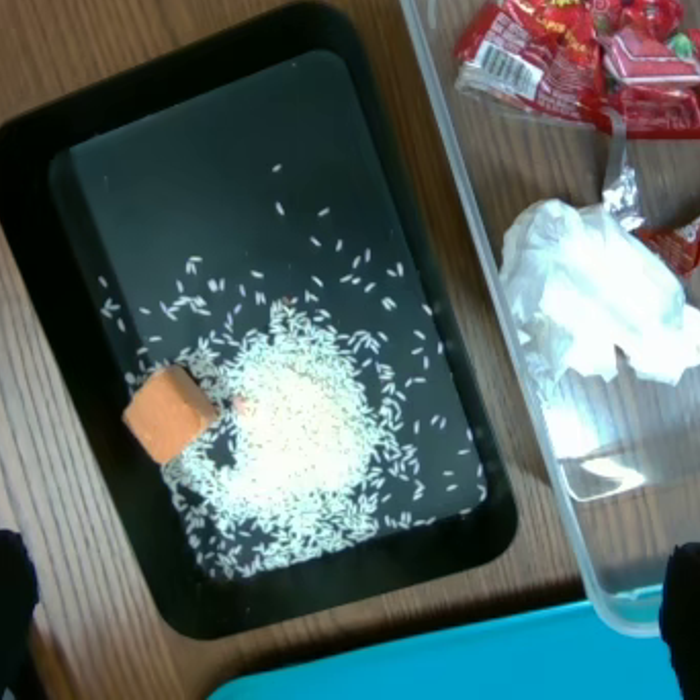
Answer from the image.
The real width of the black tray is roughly 0.191 meters.
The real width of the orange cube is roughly 0.040 meters.
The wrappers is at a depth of 0.284 meters.
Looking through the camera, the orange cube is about 0.332 meters away.
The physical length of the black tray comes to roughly 0.277 meters.
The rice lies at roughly 0.350 meters from the camera.
